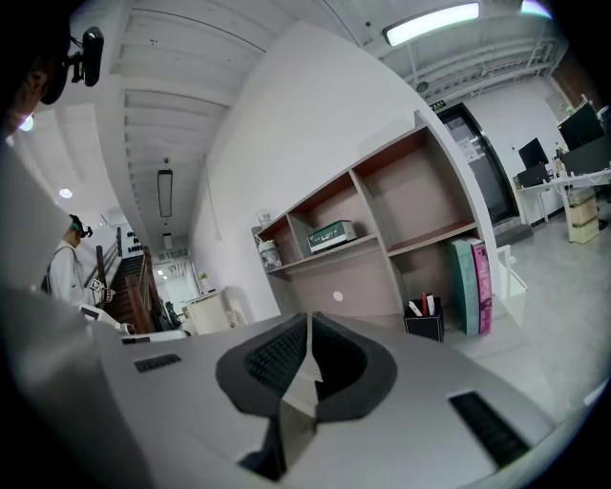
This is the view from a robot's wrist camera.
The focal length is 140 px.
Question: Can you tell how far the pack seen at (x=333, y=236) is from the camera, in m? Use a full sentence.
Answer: From where the picture was taken, the pack seen at (x=333, y=236) is about 0.482 m away.

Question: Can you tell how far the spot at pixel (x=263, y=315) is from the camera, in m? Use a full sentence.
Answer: From where the picture was taken, the spot at pixel (x=263, y=315) is about 1.204 m away.

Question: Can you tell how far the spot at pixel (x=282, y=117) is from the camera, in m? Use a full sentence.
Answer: From where the picture was taken, the spot at pixel (x=282, y=117) is about 0.685 m away.

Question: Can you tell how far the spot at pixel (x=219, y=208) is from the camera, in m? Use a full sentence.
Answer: From where the picture was taken, the spot at pixel (x=219, y=208) is about 1.472 m away.

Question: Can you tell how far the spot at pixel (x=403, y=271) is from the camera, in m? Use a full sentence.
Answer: From where the picture was taken, the spot at pixel (x=403, y=271) is about 0.453 m away.

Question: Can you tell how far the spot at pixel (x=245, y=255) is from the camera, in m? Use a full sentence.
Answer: From where the picture was taken, the spot at pixel (x=245, y=255) is about 1.185 m away.

